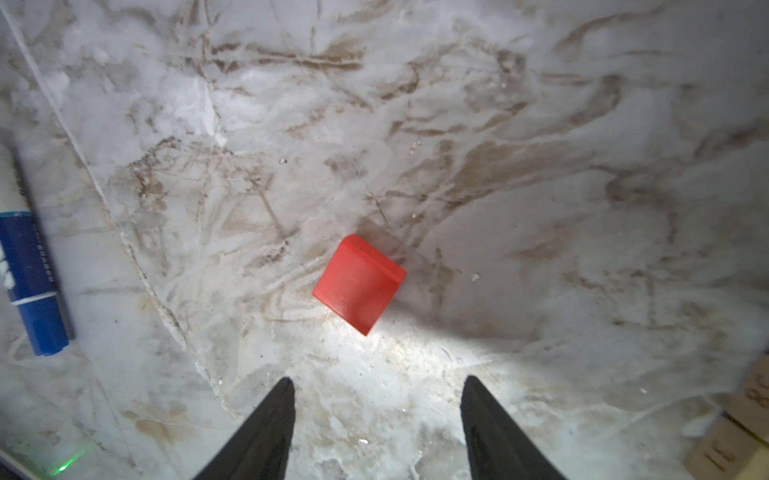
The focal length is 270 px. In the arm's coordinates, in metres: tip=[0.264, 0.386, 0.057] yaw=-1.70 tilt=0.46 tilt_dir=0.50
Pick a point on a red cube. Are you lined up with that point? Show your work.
Red cube: at (359, 285)
Where the gripper would land: (396, 342)
Error right in the picture ≈ -0.013 m
Error up in the picture ≈ 0.030 m
Picture right, in the arm's axes = (cos(yaw), sin(yaw)) = (cos(-1.70), sin(-1.70)) = (-0.129, -0.992)
Picture up, in the arm's axes = (-sin(yaw), cos(yaw)) = (0.992, -0.129)
Move = error right · picture right + error up · picture up = -0.013 · (-0.129, -0.992) + 0.030 · (0.992, -0.129) = (0.031, 0.009) m
New position = tip + move = (0.264, 0.386) + (0.031, 0.009) = (0.295, 0.395) m
Distance to move = √(0.031² + 0.009²) = 0.032 m
Lined up (within 0.02 m)? 0.032 ≥ 0.02, so no
